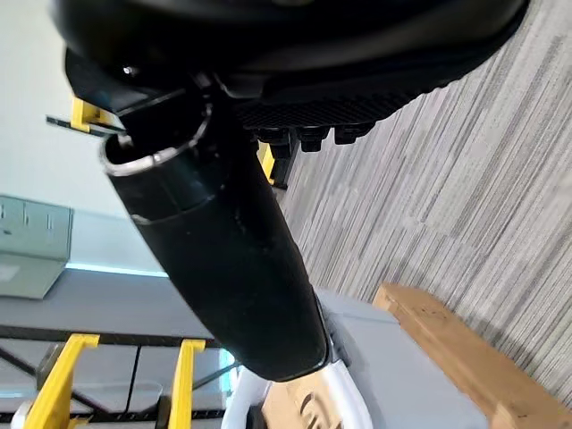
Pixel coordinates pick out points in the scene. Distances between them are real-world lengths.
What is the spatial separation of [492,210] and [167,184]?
79.7 centimetres

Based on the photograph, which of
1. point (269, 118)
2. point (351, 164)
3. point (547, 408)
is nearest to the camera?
point (269, 118)

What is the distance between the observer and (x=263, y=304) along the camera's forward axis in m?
0.082

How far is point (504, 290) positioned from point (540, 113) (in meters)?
0.406

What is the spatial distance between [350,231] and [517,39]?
765 millimetres

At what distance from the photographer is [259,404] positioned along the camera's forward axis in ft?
2.104

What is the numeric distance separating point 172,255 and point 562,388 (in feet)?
2.335

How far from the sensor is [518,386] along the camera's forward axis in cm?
47.6

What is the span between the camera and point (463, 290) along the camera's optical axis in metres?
0.678

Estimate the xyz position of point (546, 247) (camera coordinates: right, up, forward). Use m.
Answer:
(0.525, -0.046, 0.543)

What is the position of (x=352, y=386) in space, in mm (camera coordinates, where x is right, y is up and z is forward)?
(80, -198, 330)

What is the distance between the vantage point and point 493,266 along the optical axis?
0.626 meters

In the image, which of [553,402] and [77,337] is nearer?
[553,402]

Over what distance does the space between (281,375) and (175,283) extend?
0.058m

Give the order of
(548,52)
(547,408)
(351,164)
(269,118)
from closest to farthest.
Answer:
(269,118) < (547,408) < (548,52) < (351,164)

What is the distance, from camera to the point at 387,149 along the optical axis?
1.054 metres

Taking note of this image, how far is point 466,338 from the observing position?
0.582 meters

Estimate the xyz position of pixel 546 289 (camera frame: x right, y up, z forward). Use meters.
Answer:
(0.510, -0.128, 0.527)

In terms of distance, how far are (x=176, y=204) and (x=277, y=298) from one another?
0.137 feet

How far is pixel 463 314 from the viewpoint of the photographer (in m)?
0.667

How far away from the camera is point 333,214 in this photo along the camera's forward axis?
1.329m

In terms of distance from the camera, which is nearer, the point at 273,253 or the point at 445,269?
the point at 273,253
